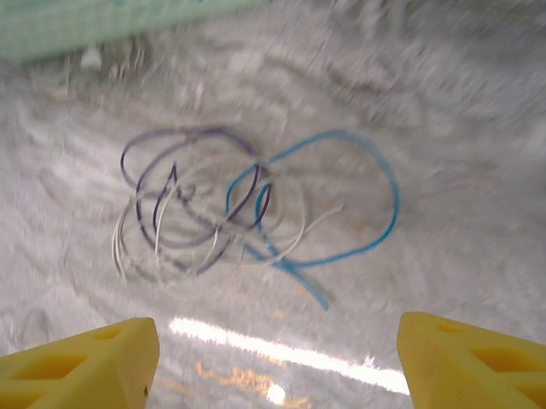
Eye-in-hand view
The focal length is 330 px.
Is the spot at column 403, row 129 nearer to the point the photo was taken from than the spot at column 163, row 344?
yes
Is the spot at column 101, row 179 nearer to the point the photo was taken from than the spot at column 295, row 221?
no
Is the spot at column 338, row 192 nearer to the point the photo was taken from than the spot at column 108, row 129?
yes
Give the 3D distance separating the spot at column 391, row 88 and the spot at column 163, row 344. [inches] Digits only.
8.6
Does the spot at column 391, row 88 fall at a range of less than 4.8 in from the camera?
no
